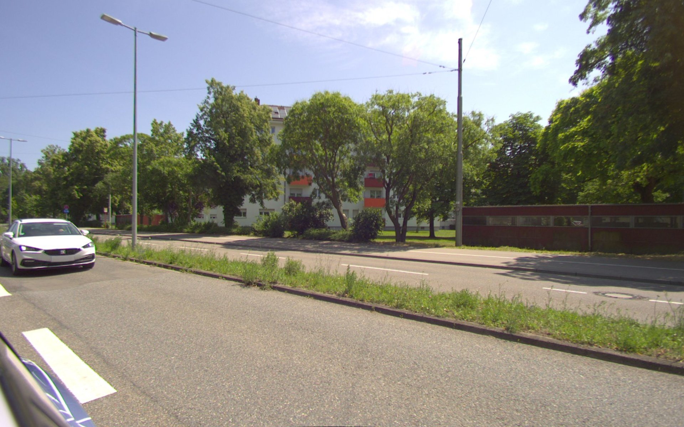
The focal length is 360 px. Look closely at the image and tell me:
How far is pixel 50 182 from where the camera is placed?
2835 inches

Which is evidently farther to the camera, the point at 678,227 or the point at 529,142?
the point at 529,142

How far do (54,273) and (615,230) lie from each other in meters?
20.6

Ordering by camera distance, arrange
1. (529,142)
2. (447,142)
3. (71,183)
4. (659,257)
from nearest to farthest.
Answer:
(659,257) < (447,142) < (529,142) < (71,183)

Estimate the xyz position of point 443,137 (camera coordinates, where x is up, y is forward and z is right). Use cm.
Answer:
(387, 1889, 566)

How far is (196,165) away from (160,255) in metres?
23.0

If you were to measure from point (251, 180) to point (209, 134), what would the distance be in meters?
5.36

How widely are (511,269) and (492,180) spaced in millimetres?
22874

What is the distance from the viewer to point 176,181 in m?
40.7

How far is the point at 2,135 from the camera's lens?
32.6 meters

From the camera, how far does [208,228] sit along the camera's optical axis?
109 ft

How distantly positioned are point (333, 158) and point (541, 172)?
14.8 meters

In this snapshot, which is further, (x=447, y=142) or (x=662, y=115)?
(x=447, y=142)

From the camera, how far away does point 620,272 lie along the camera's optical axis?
9.16 m

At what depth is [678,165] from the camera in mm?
21064

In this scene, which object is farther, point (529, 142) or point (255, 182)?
point (255, 182)

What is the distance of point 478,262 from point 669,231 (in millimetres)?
10318

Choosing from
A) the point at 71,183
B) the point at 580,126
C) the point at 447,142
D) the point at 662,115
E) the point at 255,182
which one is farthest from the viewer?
the point at 71,183

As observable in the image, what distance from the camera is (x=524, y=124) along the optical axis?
29.0 metres

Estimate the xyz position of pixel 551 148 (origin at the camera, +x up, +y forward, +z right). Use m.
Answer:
(4.46, 25.46, 15.38)

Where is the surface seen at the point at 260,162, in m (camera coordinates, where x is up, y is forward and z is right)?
(4.55, 33.46, -7.19)

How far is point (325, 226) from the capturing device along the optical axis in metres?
24.1

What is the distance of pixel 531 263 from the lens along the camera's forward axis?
35.2 feet
